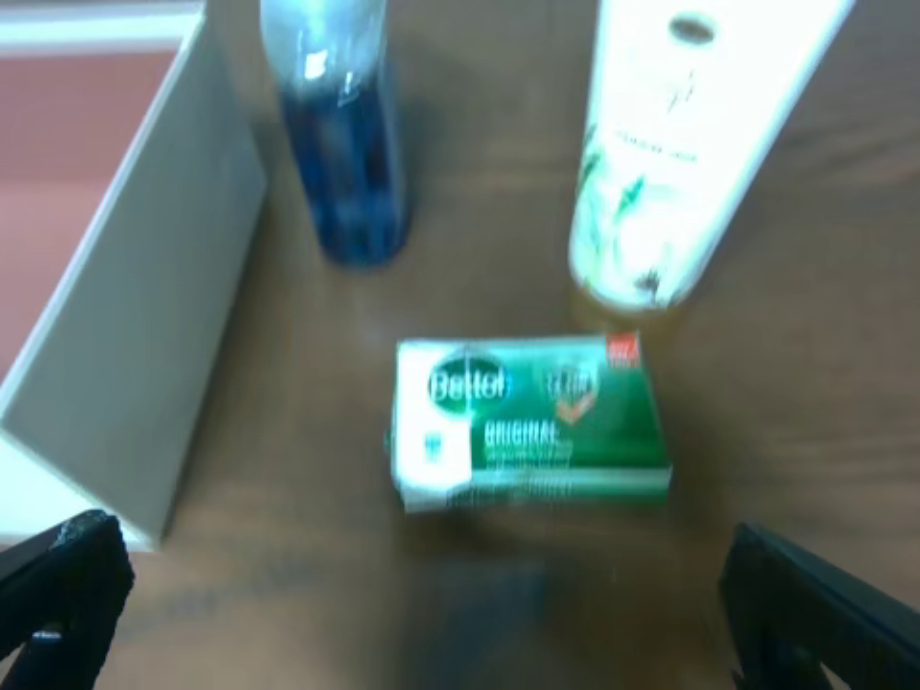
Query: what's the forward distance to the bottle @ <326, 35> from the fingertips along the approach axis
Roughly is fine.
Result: 15 centimetres
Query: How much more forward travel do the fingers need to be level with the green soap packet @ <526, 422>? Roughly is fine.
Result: 10 centimetres
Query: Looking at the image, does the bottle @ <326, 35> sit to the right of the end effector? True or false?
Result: false
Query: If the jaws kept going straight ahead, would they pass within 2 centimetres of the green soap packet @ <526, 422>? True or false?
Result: false
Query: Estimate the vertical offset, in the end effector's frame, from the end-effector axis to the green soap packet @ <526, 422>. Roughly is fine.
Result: down by 3 centimetres
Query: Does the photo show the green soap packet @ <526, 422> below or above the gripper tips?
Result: above
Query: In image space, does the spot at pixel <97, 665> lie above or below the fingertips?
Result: below
